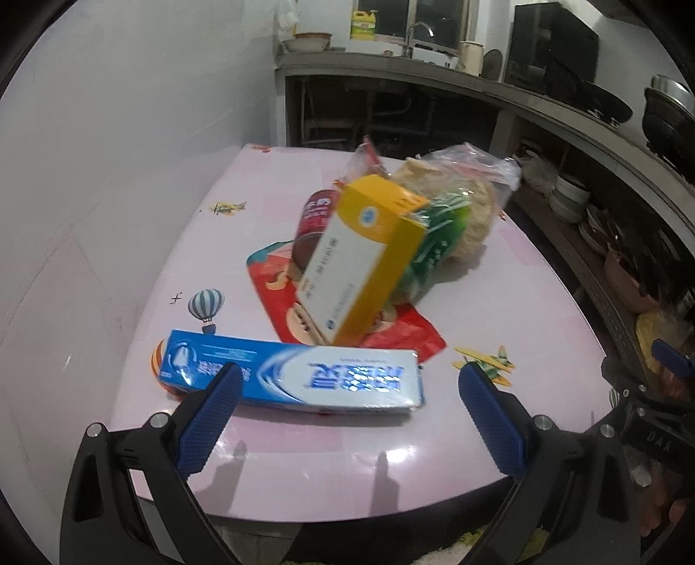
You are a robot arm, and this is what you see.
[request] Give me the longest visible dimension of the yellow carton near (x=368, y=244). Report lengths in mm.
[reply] 137 mm
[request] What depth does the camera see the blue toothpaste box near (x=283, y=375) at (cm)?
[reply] 17.5 cm
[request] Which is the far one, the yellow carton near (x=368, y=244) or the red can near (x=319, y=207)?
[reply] the red can
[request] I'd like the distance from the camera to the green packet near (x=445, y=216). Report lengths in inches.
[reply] 10.0 in
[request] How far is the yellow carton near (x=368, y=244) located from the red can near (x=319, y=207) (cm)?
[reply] 10.4 cm
